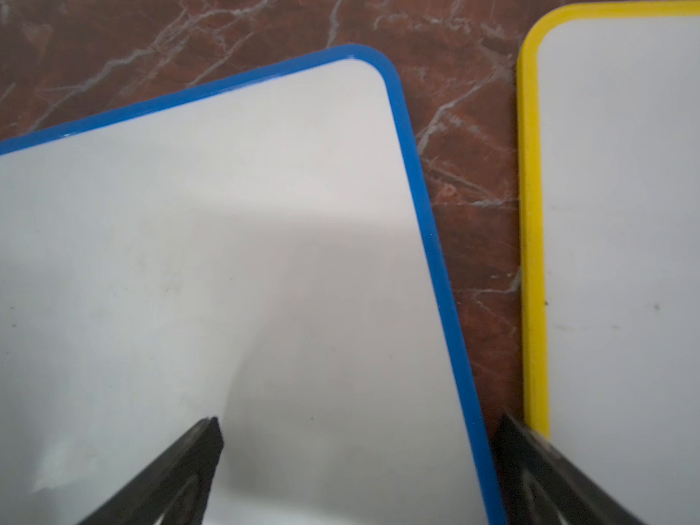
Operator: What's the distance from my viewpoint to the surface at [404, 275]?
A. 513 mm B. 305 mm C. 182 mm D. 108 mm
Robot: D. 108 mm
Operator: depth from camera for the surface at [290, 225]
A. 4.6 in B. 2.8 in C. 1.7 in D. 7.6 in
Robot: A. 4.6 in
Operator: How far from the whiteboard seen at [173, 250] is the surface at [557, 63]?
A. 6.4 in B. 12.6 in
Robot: A. 6.4 in
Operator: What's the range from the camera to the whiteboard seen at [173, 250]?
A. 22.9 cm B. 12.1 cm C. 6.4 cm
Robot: B. 12.1 cm
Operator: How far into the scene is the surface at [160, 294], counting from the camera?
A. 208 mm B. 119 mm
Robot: B. 119 mm
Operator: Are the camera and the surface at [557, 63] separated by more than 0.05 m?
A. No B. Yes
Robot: B. Yes
